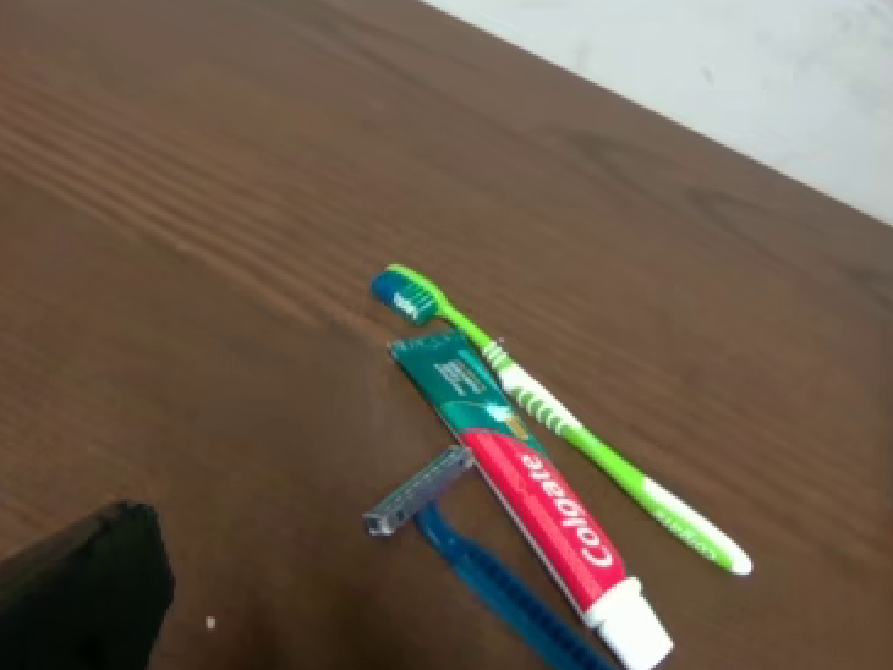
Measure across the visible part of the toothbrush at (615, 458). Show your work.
Actual size: about 18.4 cm
Edge pixels: (381, 272), (749, 564)
Size in the image = sqrt((749 - 381)^2 + (564 - 272)^2) = 470 px
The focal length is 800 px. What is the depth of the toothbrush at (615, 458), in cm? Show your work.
Depth = focal length * actual size / size in the image = 800 * 18.4 / 470 = 31.3 cm
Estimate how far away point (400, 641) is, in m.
0.231
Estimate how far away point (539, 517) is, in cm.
26.2
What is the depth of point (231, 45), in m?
0.447
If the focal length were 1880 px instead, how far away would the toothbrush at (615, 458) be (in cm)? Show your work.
Depth = focal length * actual size / size in the image = 1880 * 18.4 / 470 = 73.6 cm
